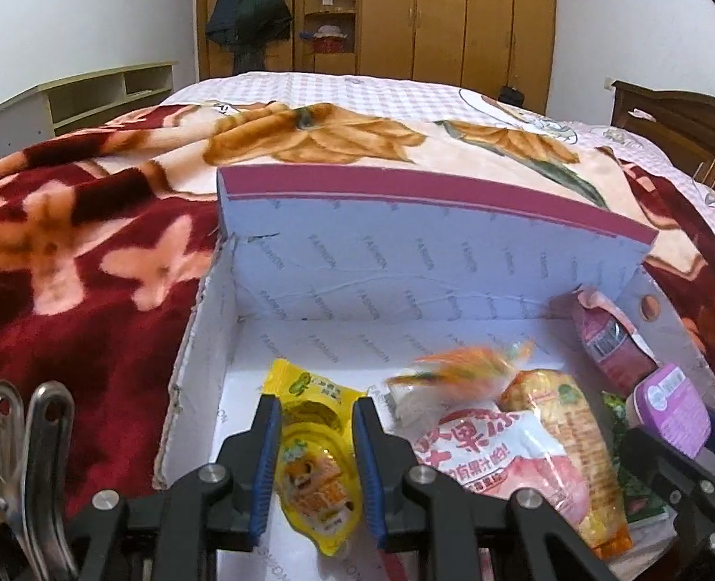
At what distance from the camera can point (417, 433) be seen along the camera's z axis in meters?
0.130

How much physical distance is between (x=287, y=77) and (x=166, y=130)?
60.2 centimetres

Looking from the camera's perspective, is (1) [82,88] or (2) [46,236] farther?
(1) [82,88]

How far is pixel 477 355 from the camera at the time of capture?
0.159 meters

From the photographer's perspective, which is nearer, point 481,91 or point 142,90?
point 142,90

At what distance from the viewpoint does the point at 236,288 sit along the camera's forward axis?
17.8cm

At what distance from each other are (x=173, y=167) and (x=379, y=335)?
0.289 m

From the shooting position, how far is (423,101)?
2.441 feet

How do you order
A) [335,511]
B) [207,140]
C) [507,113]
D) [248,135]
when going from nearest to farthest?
[335,511] → [207,140] → [248,135] → [507,113]

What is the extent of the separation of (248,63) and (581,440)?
3.353 metres

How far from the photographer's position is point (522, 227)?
175 millimetres

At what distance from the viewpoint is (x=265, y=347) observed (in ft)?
0.584

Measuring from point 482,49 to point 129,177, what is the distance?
9.411ft

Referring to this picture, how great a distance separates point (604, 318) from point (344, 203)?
14.6cm

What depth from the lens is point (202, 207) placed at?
0.279 metres

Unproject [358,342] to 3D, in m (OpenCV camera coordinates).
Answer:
(0.001, 0.028, 0.190)

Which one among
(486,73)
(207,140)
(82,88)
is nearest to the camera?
(207,140)

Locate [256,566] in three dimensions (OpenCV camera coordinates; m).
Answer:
(-0.033, 0.097, 0.093)

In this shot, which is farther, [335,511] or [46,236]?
[46,236]

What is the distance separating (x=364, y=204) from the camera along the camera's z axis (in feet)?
0.516

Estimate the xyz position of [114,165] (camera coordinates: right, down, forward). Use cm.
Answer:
(-24.2, -13.4, 28.3)

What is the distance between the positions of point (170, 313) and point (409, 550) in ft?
0.581

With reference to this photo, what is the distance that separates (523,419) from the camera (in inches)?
4.93
